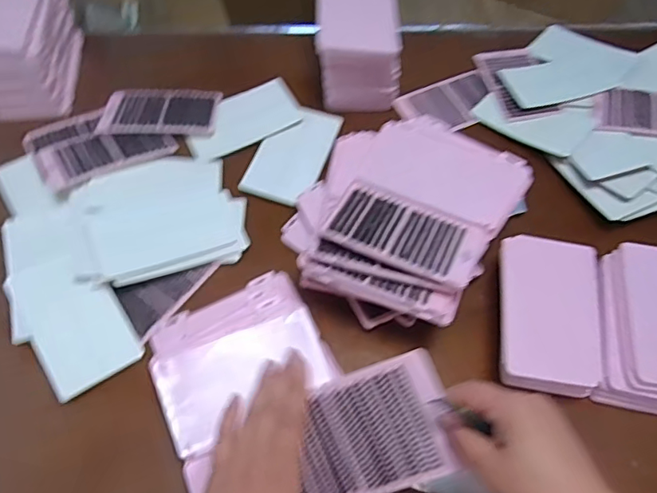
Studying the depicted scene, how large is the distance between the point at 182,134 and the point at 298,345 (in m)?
0.398

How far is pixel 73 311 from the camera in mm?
697

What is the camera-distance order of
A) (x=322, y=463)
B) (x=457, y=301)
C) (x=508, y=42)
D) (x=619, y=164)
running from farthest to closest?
(x=508, y=42) > (x=619, y=164) > (x=457, y=301) > (x=322, y=463)

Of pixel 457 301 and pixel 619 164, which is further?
pixel 619 164

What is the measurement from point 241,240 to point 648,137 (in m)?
0.622

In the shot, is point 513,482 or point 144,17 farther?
point 144,17

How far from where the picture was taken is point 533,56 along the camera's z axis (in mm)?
958

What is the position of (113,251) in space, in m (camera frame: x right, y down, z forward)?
(-0.279, 0.006, 0.725)

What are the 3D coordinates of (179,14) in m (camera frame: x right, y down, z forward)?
(-0.652, -1.013, 2.397)

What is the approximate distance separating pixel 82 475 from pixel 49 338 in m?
0.164

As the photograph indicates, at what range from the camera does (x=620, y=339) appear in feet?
2.136

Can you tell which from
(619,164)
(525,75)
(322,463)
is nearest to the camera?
(322,463)

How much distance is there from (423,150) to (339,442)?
0.422 metres

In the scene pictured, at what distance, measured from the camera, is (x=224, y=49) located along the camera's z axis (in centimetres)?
119.2

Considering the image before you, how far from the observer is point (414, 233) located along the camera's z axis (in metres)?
0.652

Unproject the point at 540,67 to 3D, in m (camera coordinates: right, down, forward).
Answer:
(0.367, -0.309, 0.923)

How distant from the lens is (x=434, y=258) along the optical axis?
62.7cm

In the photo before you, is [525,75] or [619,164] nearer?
[619,164]

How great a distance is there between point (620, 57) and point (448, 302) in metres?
0.635

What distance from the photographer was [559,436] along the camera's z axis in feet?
1.312

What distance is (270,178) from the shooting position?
813 millimetres

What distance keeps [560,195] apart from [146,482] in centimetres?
68.6

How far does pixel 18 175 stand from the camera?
0.806 metres
